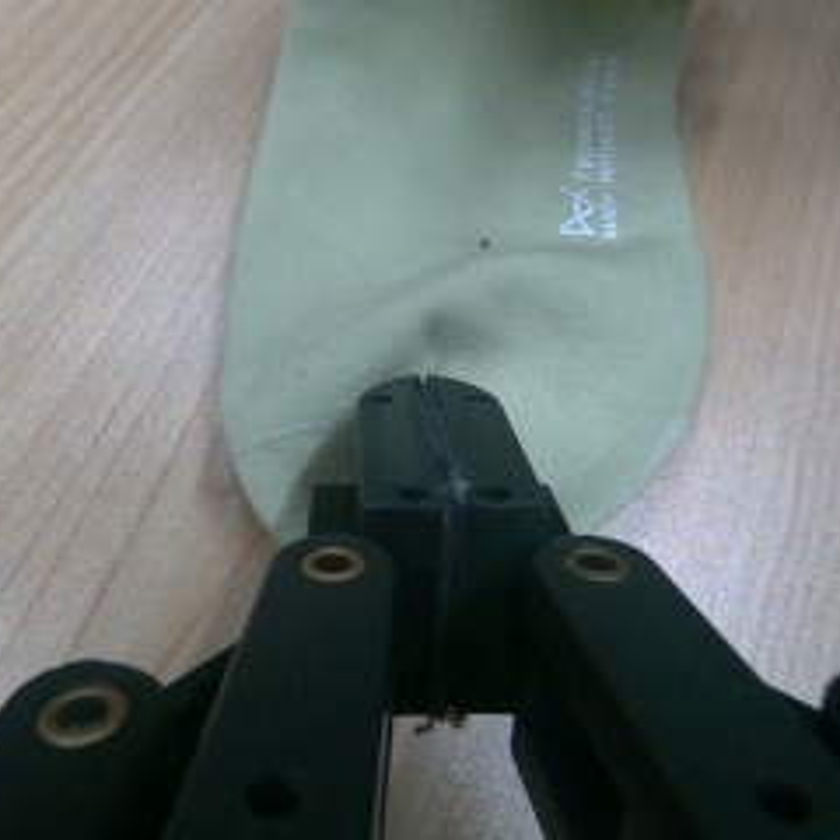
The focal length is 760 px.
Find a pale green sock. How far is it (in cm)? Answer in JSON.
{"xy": [470, 250], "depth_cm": 11.7}
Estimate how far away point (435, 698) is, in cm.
7.8
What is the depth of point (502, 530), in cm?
7.5
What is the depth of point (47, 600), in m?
0.103
